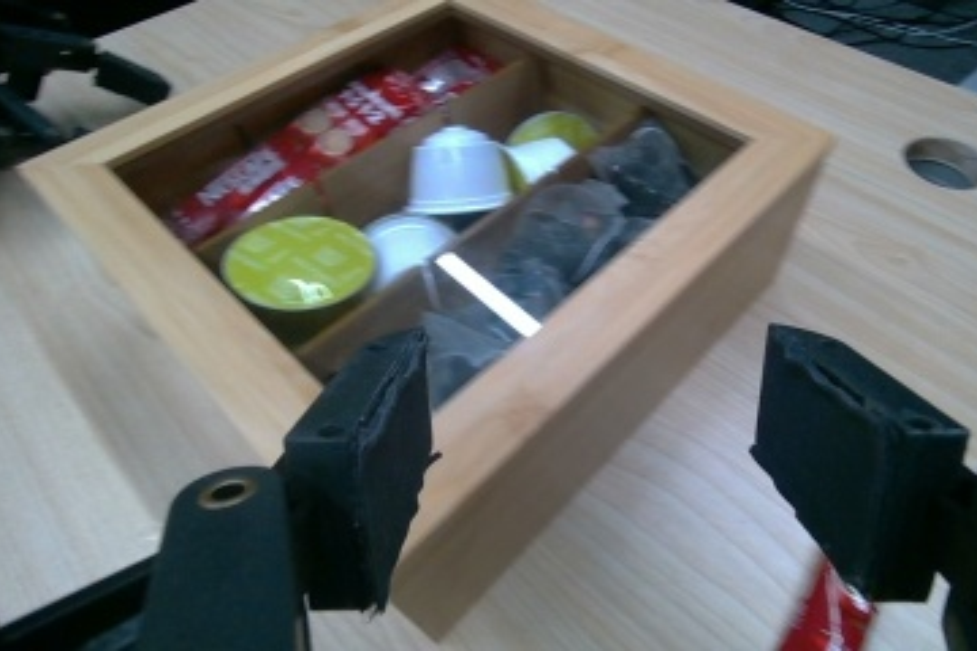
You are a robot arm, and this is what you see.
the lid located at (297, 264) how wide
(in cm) About 5.3 centimetres
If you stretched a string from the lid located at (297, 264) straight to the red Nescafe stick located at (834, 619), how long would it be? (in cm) About 22.8 centimetres
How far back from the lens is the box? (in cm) About 16.5 centimetres
